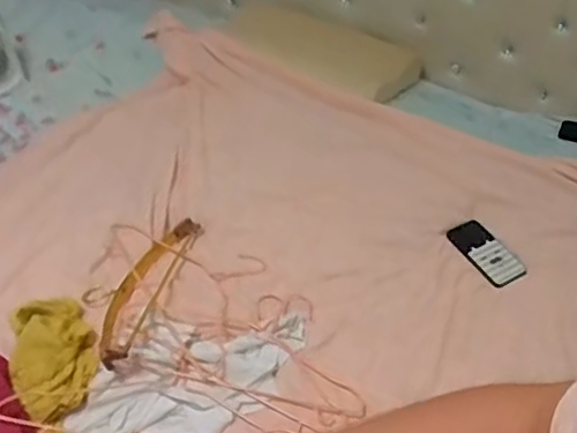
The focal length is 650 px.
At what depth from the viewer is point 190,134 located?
1.324 meters

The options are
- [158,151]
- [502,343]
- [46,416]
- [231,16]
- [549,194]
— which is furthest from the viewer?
[231,16]

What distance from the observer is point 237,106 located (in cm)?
139.2

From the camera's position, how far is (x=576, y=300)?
1055 millimetres

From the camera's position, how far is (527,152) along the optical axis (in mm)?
1243

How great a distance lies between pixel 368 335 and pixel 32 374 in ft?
1.539

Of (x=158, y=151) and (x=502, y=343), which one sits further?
(x=158, y=151)

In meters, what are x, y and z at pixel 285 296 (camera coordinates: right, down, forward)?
(0.000, 0.131, 1.090)

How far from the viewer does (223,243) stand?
1.180m

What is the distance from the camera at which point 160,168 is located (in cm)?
126.9

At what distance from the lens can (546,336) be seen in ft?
3.347

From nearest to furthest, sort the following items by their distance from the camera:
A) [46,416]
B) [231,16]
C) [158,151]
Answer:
1. [46,416]
2. [158,151]
3. [231,16]

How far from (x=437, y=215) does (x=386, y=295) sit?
0.695 feet

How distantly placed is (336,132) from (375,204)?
7.55 inches

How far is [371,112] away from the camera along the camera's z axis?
133.1 centimetres

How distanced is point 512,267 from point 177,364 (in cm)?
57.7

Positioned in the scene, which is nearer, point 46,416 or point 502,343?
point 46,416

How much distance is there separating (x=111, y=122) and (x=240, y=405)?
25.53 inches

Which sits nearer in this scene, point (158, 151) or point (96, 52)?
point (158, 151)

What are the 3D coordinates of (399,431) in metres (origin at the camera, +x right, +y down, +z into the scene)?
(0.067, 0.129, 0.382)

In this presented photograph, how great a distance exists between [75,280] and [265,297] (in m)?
0.292

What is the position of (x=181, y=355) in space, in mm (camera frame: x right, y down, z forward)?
(-148, 202, 986)

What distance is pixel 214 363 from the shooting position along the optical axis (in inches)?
38.38
